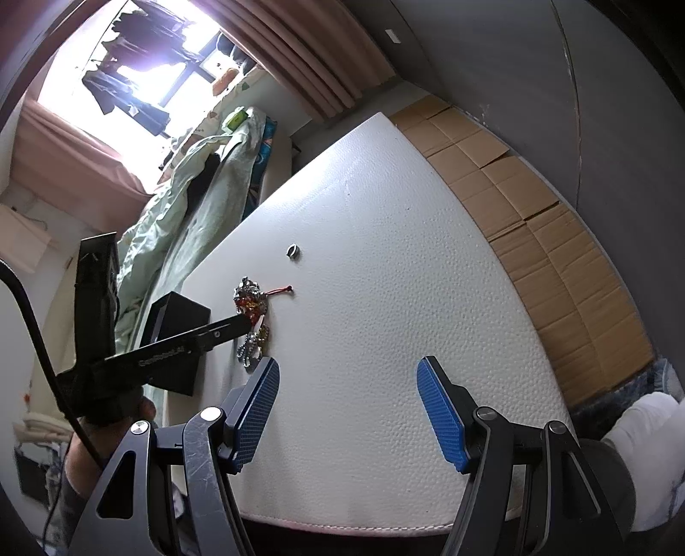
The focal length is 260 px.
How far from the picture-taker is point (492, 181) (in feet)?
2.016

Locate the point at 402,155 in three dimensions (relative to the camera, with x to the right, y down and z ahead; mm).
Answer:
(46, -114, 193)

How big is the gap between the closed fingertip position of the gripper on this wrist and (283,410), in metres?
0.070

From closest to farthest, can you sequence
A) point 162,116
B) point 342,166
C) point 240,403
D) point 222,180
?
point 240,403 → point 342,166 → point 222,180 → point 162,116

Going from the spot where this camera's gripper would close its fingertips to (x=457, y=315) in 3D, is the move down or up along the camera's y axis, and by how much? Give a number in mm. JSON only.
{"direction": "up", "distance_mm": 26}

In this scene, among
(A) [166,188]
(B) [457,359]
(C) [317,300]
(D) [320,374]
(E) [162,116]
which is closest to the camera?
(B) [457,359]

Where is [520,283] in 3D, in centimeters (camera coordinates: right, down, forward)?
(37.7, -2.3, 48.4)

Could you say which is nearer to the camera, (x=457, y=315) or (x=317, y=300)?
(x=457, y=315)

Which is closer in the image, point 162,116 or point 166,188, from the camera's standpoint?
point 166,188

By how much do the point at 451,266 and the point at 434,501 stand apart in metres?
0.116

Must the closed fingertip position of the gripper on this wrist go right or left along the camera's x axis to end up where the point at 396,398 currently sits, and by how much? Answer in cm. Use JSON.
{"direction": "right", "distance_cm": 2.4}

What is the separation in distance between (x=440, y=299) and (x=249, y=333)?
161mm

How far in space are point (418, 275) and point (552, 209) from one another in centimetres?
60.6

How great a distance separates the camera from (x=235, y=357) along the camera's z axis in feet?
0.739

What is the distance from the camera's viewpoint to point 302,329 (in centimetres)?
18.5

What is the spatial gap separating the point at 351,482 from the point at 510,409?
8.6 centimetres

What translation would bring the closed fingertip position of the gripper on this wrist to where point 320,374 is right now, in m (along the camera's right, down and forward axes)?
(-0.017, 0.013, 0.029)

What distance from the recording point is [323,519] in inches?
4.25

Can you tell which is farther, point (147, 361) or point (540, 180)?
point (540, 180)

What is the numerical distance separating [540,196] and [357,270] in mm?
635

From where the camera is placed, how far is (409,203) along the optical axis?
0.550ft

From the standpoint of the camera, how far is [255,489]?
0.145 meters

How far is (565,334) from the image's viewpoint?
38.6 cm

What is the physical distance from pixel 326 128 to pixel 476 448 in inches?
69.04

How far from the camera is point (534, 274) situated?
46.8 cm

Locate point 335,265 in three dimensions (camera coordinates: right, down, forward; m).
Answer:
(-0.008, -0.021, 0.190)

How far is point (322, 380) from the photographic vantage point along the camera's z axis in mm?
155
